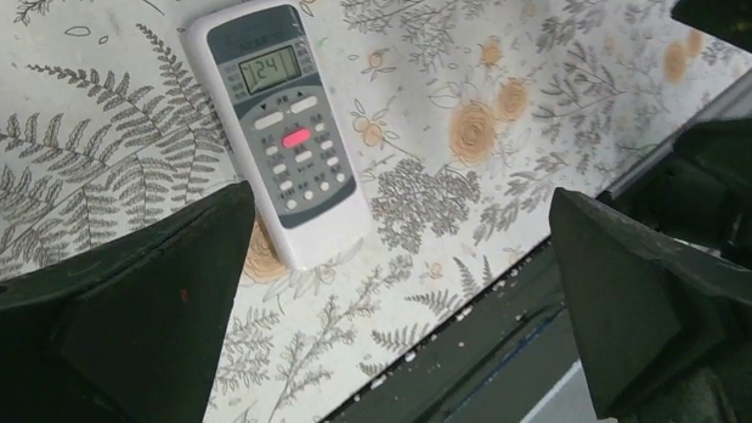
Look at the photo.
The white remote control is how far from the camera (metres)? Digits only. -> 0.233
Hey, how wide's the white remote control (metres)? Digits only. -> 0.050
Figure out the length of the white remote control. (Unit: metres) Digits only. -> 0.132
